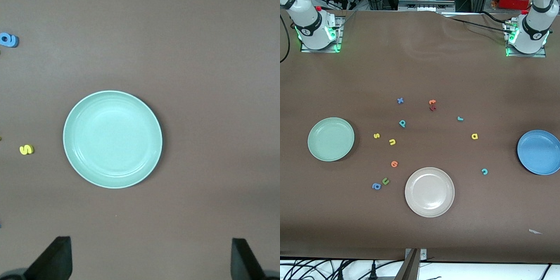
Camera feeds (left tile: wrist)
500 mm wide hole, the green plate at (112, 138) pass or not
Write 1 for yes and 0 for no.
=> 1
